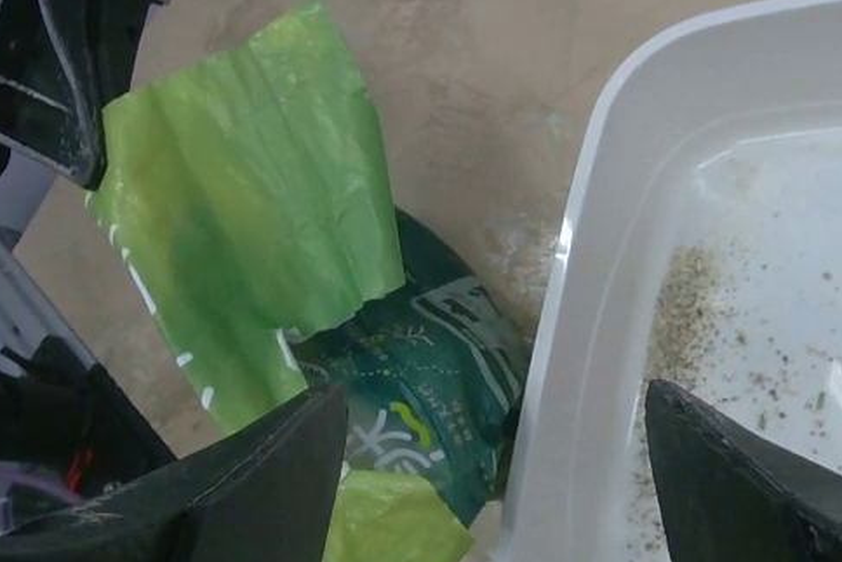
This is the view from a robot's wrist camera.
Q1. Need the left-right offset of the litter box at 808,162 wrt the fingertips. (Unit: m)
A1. Right: 0.161 metres.

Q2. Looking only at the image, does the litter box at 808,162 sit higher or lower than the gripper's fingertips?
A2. Higher.

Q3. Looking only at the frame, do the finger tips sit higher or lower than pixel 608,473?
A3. Higher.

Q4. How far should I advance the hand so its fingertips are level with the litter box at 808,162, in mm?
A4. Approx. 204 millimetres.

